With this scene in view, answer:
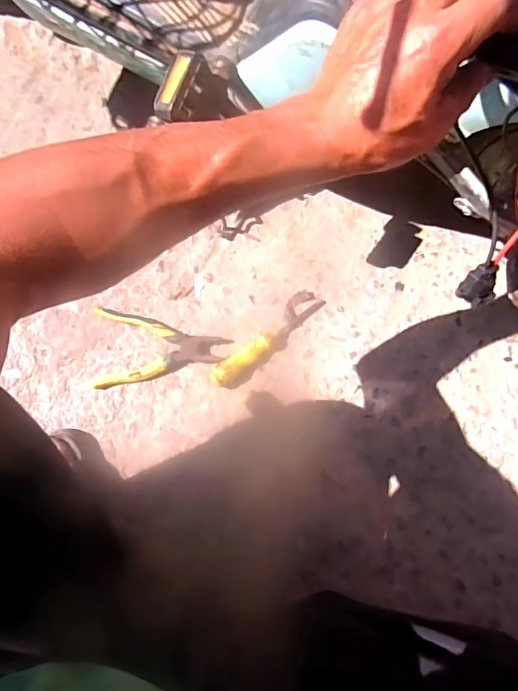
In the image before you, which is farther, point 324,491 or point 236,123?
point 324,491

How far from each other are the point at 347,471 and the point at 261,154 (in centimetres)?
48.3

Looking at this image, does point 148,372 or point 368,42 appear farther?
point 148,372

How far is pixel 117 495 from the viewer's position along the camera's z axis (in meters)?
0.620

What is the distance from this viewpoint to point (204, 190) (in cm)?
28.2

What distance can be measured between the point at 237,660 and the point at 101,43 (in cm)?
80.6

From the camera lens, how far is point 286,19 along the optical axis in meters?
0.437

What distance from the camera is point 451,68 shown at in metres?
0.270

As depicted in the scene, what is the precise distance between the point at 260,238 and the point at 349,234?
0.140 meters

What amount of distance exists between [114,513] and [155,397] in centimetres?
17.1

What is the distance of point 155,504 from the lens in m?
0.635

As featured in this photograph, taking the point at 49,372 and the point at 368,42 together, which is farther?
the point at 49,372

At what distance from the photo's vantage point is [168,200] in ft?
0.902

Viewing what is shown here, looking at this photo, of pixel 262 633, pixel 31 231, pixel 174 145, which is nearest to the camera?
pixel 31 231

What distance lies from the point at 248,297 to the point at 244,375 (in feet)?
0.398

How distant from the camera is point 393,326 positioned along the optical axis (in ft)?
2.275

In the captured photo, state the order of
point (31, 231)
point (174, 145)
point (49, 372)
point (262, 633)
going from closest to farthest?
point (31, 231), point (174, 145), point (262, 633), point (49, 372)

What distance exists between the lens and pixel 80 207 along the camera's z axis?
25.6 centimetres

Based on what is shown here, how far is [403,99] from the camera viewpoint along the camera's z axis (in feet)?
0.906

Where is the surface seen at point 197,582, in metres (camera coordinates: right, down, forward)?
(-0.089, 0.345, 0.621)

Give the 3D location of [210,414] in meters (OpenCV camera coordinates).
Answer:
(-0.072, 0.105, 0.658)

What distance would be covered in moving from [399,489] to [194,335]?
37.8 cm

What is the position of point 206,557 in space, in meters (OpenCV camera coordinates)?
(-0.077, 0.312, 0.632)
